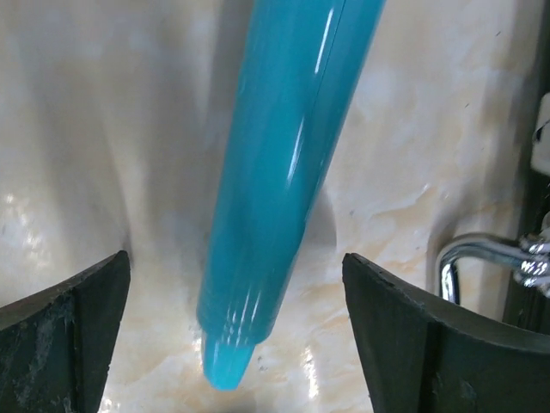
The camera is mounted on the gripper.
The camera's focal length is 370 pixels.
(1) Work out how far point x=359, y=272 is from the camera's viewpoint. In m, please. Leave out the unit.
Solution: 0.129
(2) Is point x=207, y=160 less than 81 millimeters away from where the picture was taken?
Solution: No
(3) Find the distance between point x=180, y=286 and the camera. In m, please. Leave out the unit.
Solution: 0.158
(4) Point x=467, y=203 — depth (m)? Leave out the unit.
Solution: 0.166
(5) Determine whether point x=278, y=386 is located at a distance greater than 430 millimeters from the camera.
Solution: No
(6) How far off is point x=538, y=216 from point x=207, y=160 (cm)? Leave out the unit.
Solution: 12.9
